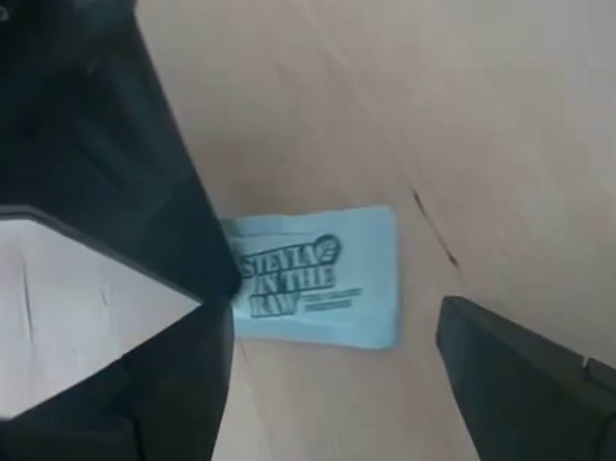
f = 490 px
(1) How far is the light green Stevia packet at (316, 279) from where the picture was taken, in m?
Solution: 0.126 metres
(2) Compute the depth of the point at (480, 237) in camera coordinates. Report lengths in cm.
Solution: 10.6 centimetres
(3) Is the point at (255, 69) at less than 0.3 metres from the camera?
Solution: yes
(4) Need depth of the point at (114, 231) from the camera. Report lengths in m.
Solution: 0.110 metres
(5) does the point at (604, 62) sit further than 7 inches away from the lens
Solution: no
